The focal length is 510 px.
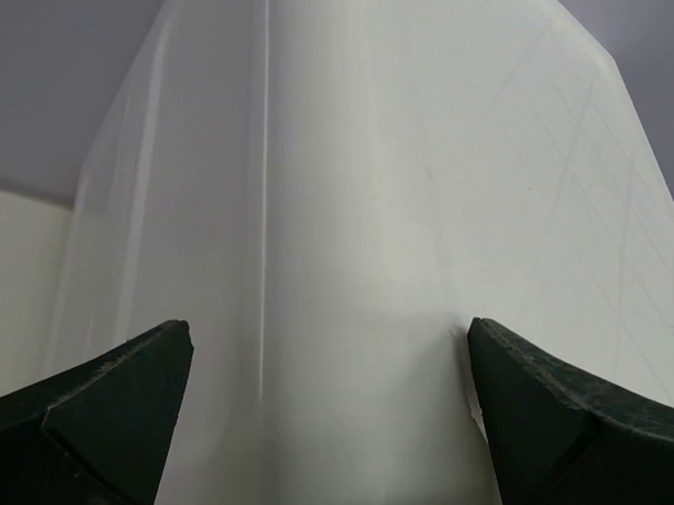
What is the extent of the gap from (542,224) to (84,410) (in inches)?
7.34

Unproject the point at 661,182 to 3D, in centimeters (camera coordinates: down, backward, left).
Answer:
(-5.4, -38.4, -25.0)

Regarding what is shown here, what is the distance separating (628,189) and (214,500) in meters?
0.308

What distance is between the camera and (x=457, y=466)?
0.122 meters

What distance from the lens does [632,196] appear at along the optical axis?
31.9cm

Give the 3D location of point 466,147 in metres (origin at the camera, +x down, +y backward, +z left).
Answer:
(-0.040, -0.196, -0.050)

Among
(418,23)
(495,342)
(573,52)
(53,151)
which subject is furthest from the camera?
(53,151)

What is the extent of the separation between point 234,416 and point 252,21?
14.8cm

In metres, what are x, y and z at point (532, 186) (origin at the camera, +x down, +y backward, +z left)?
(-0.029, -0.222, -0.086)

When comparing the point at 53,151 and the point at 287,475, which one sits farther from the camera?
the point at 53,151

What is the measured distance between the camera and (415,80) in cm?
18.9

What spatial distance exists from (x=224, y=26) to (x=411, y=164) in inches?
5.03

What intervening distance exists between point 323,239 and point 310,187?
0.017 m

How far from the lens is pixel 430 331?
13.6 cm

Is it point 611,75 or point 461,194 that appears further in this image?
point 611,75

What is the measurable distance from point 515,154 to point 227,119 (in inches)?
4.92

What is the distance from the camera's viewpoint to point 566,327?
191 millimetres

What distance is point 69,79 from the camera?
0.438 metres

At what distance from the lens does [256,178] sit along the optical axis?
0.511ft

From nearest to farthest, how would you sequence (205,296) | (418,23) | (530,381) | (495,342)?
1. (530,381)
2. (495,342)
3. (205,296)
4. (418,23)

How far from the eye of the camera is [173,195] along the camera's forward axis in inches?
9.17

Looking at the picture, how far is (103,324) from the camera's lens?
27.4 centimetres
